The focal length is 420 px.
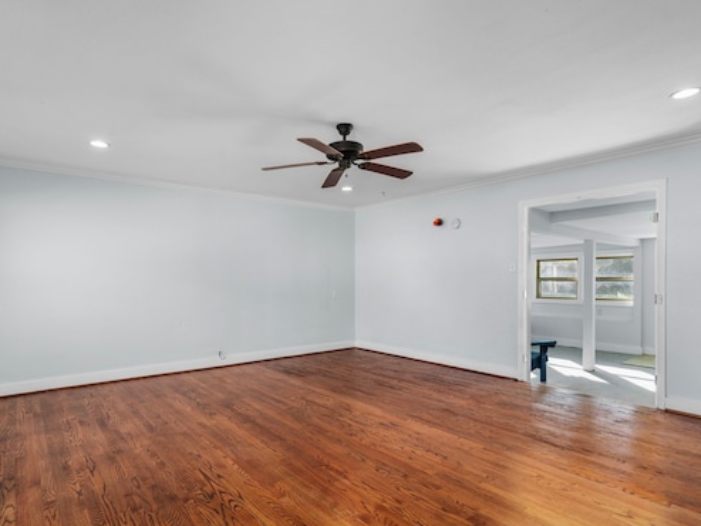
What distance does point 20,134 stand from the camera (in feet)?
11.9

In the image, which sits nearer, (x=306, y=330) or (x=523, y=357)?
(x=523, y=357)

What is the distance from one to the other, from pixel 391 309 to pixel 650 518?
475 centimetres

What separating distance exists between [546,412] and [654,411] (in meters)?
1.03

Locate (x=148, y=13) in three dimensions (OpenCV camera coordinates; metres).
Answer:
(-0.96, -1.18, 2.01)

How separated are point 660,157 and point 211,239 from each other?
524 centimetres

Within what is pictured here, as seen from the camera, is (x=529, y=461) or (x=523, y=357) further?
(x=523, y=357)

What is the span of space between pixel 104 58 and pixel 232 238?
12.2 feet

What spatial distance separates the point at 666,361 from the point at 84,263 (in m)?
6.20

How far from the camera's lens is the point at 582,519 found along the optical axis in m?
2.16

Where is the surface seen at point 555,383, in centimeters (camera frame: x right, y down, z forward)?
(277, 163, 568)

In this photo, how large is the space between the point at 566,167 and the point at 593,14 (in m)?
2.95

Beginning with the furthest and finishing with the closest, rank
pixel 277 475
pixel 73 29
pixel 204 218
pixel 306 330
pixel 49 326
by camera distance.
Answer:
pixel 306 330
pixel 204 218
pixel 49 326
pixel 277 475
pixel 73 29

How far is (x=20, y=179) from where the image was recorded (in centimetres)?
449

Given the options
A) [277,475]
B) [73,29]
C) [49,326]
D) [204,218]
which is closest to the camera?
[73,29]

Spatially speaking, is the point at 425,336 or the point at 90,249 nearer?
the point at 90,249

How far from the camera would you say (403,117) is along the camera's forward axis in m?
3.31

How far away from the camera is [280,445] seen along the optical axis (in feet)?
10.2

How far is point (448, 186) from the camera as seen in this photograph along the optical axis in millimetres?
5834

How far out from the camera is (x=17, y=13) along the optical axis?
1.99 metres

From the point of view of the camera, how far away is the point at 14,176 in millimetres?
4458

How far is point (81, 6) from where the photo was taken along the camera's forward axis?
1.95 metres

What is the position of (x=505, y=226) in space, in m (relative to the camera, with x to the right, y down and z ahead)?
(1.95, -0.45, 5.33)
